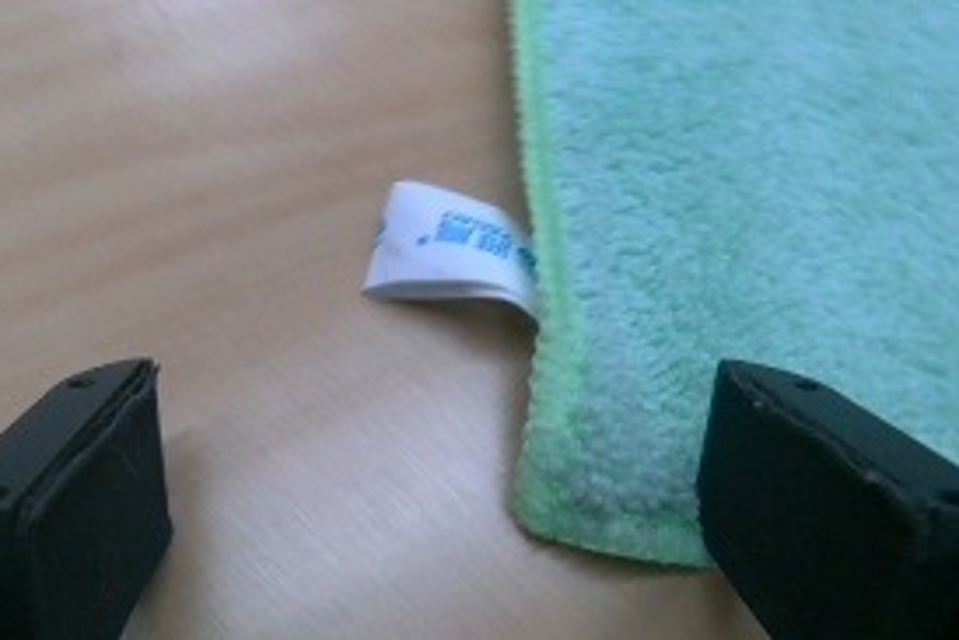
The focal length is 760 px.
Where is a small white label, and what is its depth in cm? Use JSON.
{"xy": [453, 253], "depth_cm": 11.7}
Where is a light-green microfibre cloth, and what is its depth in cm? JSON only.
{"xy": [824, 173], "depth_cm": 12.9}
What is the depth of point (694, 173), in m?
0.122
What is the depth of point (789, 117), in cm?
13.4
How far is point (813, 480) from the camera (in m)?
0.074
